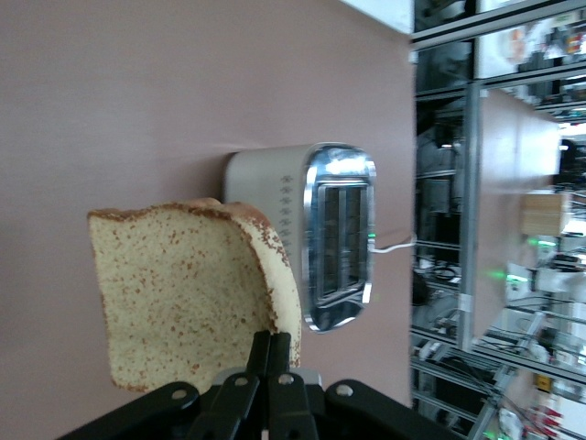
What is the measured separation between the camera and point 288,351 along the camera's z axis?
0.466ft

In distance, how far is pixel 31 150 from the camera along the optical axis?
360mm

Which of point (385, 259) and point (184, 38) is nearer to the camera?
point (184, 38)

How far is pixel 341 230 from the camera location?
0.476m

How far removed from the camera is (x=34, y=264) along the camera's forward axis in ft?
1.212

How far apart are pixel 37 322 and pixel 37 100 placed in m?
0.233

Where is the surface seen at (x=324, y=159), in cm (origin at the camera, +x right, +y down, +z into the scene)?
(3.6, -7.6, 43.2)

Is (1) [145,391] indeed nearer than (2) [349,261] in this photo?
Yes

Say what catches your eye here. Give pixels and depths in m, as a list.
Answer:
- toaster (312, 235): 0.430 m
- bread (188, 294): 0.175 m

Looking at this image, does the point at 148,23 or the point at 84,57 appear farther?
the point at 148,23

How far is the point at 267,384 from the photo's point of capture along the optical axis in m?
0.116

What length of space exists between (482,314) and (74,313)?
1796mm

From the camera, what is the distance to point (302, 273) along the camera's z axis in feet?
1.410

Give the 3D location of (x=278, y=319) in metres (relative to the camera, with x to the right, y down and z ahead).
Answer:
(-0.007, 0.042, 0.153)

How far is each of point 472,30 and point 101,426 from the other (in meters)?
1.042

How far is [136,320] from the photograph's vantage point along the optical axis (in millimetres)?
191

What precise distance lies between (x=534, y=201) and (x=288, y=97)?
7.314 ft

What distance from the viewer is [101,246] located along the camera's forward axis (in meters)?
0.194
